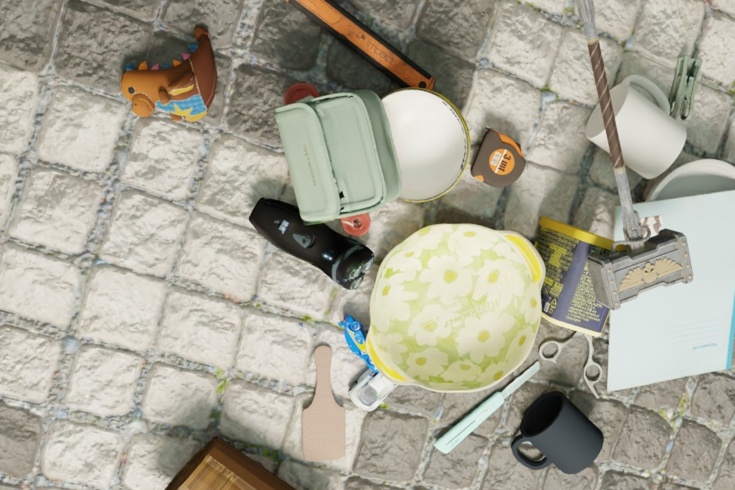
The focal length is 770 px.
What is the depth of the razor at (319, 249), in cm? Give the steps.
Opposite edges: (252, 208), (366, 273)
Real size parallel to the image plane: about 14.1 cm
Size in the image = sqrt((366 - 252)^2 + (273 - 208)^2) = 131 px
Depth = focal length * real size / size in the image = 770 * 14.1 / 131 = 82.9 cm
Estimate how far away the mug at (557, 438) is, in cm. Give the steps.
Opposite edges: (527, 408), (587, 467)
Real size parallel to the image plane: about 10.6 cm
Size in the image = sqrt((587 - 527)^2 + (467 - 408)^2) = 84 px
Depth = focal length * real size / size in the image = 770 * 10.6 / 84 = 97.2 cm
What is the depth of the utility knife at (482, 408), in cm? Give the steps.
Opposite edges: (438, 450), (540, 363)
Real size parallel to the image plane: about 16.6 cm
Size in the image = sqrt((540 - 438)^2 + (450 - 363)^2) = 134 px
Depth = focal length * real size / size in the image = 770 * 16.6 / 134 = 95.4 cm
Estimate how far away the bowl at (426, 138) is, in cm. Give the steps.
Opposite edges: (423, 88), (423, 202)
Real size parallel to the image plane: about 12.3 cm
Size in the image = 202 - 88 = 114 px
Depth = focal length * real size / size in the image = 770 * 12.3 / 114 = 83.1 cm
